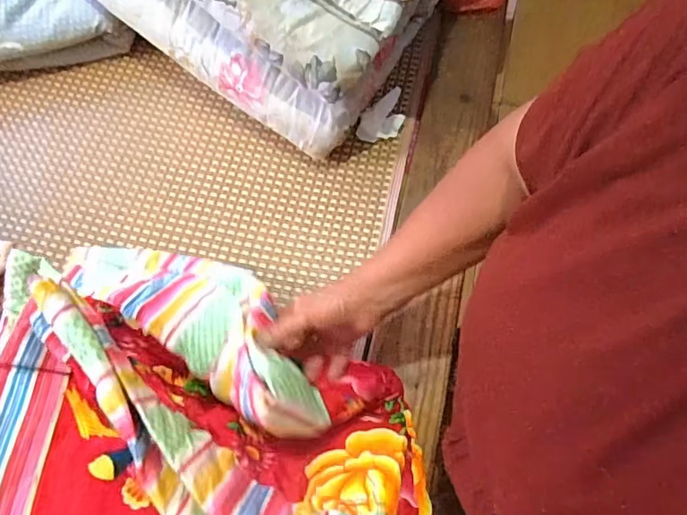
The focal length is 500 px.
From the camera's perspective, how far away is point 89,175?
73.6 cm

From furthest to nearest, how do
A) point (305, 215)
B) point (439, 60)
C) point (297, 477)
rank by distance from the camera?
point (439, 60), point (305, 215), point (297, 477)

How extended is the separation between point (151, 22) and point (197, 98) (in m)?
0.122

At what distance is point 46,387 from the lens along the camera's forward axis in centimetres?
51.5

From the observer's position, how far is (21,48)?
0.724 m

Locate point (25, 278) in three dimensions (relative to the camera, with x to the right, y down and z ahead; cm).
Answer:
(-31.4, 1.9, 51.0)

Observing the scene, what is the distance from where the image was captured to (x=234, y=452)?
50.0cm

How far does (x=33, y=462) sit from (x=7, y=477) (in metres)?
0.021

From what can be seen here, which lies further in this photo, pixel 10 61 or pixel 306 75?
pixel 10 61

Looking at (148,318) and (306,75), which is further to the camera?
(306,75)

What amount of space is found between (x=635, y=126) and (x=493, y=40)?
2.416 ft

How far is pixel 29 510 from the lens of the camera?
0.460 m

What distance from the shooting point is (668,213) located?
0.203m

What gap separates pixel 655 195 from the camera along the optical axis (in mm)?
208

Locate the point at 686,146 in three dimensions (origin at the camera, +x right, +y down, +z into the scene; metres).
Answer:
(0.139, -0.045, 0.196)

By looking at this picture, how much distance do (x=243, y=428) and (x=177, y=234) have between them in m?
0.298

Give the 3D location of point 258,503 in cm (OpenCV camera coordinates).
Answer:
(-7.5, 21.8, 46.6)

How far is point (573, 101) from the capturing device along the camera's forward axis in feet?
0.897

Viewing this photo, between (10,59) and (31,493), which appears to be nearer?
(31,493)

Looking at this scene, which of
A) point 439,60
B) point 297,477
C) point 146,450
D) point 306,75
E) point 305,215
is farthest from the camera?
point 439,60

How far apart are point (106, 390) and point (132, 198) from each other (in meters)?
0.353

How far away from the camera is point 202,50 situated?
0.668 m

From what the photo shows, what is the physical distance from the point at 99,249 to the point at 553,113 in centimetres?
60.7
